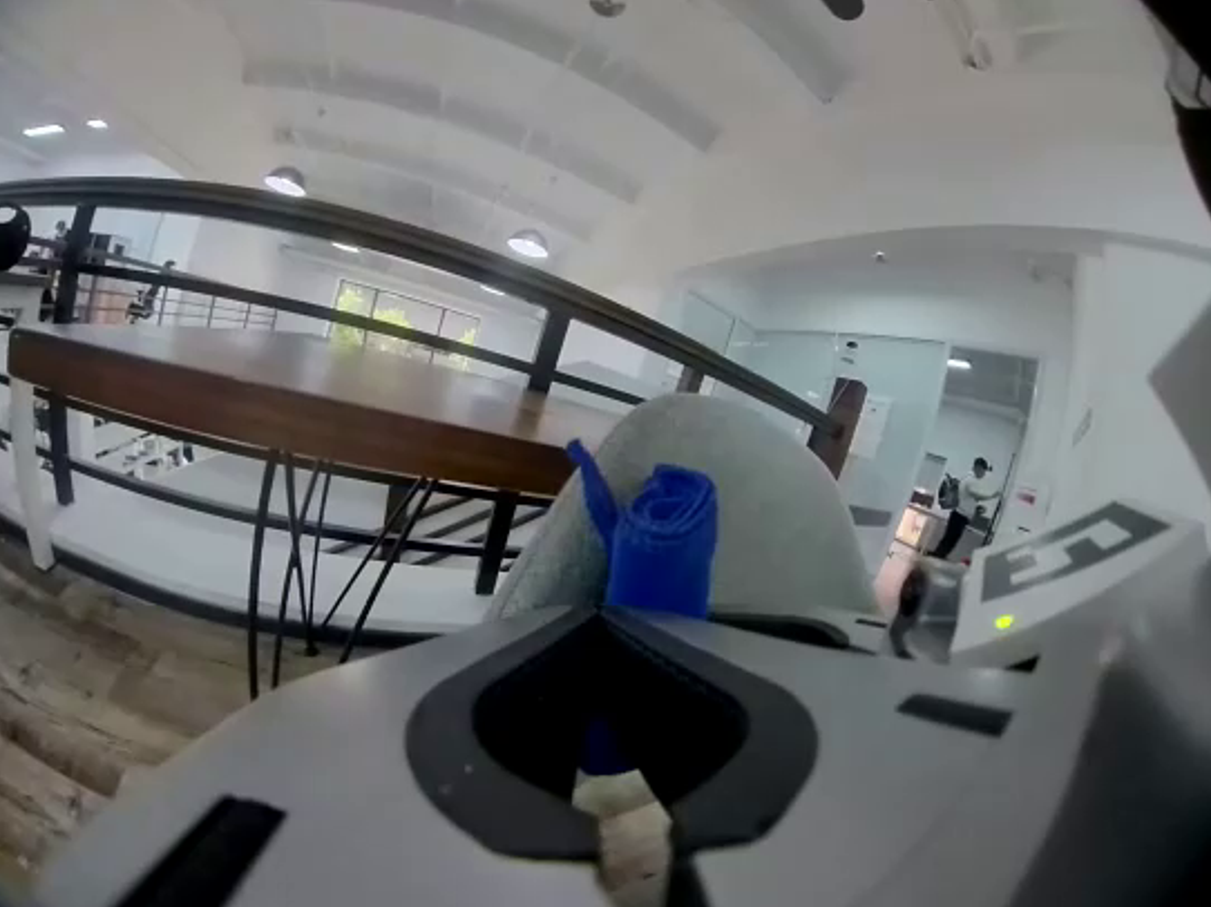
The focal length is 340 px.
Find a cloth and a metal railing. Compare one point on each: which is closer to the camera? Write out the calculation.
Cloth: at (660, 537), depth: about 11.7 cm
Metal railing: at (313, 231), depth: about 55.2 cm
Depths: 11.7 < 55.2
Closer to the camera: cloth
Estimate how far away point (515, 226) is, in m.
5.183
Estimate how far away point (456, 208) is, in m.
4.828
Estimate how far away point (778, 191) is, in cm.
203.5
